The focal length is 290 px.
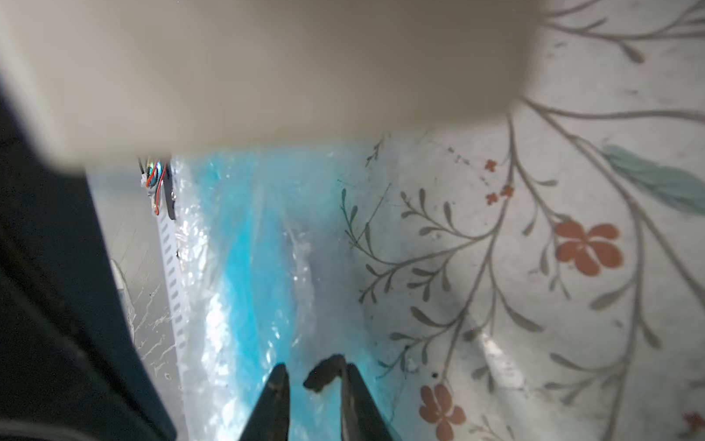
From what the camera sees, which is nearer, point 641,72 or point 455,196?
point 641,72

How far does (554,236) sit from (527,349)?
1.36 inches

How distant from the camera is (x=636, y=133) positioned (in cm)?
8.8

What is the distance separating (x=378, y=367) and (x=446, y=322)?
0.129 ft

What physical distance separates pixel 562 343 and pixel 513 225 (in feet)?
0.12

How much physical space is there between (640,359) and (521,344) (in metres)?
0.03

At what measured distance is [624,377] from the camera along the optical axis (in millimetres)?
90

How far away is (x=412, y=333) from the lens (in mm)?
126

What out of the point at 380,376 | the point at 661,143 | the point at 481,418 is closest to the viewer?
the point at 661,143

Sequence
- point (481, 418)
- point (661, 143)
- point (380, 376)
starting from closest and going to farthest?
point (661, 143) → point (481, 418) → point (380, 376)

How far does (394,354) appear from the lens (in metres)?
0.13

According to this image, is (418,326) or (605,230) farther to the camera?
(418,326)

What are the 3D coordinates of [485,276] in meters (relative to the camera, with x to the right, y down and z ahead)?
(0.045, 0.018, 0.110)

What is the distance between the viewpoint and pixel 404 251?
5.03 inches

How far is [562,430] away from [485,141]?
87 millimetres

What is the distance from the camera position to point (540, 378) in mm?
101

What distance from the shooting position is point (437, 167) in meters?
0.12

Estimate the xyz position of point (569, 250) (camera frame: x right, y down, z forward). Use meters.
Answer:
(0.064, 0.008, 0.096)

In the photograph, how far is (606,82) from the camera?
9.1cm

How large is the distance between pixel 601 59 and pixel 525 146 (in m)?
0.03

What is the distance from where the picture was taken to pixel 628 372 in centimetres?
8.9

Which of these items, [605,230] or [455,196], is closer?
[605,230]

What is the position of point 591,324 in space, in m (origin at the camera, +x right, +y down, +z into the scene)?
(0.067, 0.027, 0.094)
